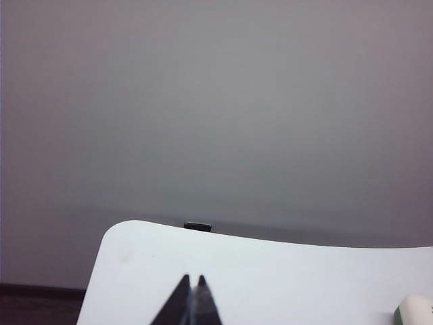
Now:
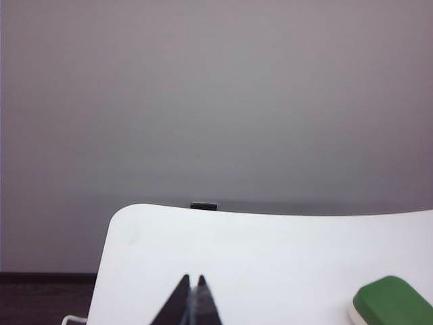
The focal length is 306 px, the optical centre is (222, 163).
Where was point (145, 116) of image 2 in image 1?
[147, 131]
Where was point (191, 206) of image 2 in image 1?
[184, 225]
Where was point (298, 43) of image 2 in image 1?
[304, 71]
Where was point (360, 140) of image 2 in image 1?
[360, 171]
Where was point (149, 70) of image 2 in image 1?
[156, 86]
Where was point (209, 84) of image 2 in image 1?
[214, 104]
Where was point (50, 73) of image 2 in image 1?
[56, 81]
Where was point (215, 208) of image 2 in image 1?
[209, 229]
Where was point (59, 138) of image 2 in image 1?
[57, 146]
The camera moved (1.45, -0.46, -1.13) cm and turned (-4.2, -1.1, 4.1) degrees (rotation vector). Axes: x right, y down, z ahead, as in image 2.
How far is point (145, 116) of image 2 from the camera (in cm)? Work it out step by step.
Match in image 1: (147, 131)
Lens distortion: small
Corrected for the turn = (147, 131) rotated by (4.2, 1.1, -4.1) degrees = (150, 114)
Shift in x = 150 - 145 = 5 px, too small to triangulate
Depth: about 80.0 cm
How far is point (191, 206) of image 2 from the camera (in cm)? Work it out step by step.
Match in image 1: (184, 225)
Lens distortion: small
Corrected for the turn = (184, 225) rotated by (4.2, 1.1, -4.1) degrees = (194, 204)
Shift in x = 194 - 191 = 3 px, too small to triangulate
Depth: about 98.2 cm
